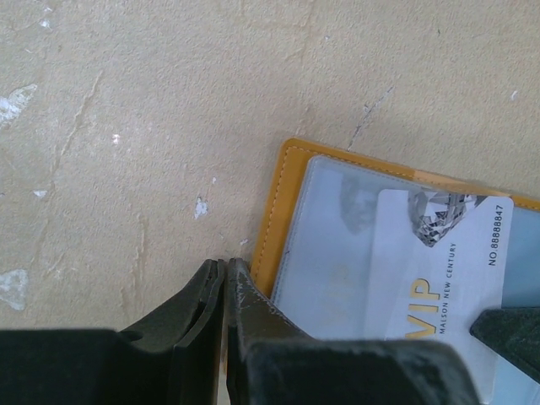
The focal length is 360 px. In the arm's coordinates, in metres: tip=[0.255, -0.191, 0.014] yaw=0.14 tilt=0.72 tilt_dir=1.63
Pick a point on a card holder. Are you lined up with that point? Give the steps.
Card holder: pixel (312, 255)
Where the gripper would land if it went straight down: (225, 264)
Gap right in the image ~ 0.034 m
Gap up in the image ~ 0.005 m
Image right, in the arm's axes = (cos(yaw), sin(yaw)) = (cos(0.14), sin(0.14)) = (0.990, 0.140)
Image up, in the arm's axes = (-sin(yaw), cos(yaw)) = (-0.140, 0.990)
Move = gap right * image right + gap up * image up = 0.034 * (0.990, 0.140) + 0.005 * (-0.140, 0.990) = (0.033, 0.010) m
New position = tip + move = (0.255, -0.191) + (0.033, 0.010) = (0.288, -0.181) m
Distance to move = sqrt(0.033**2 + 0.010**2) = 0.034 m
Lined up (within 0.02 m)? 0.034 >= 0.02, so no
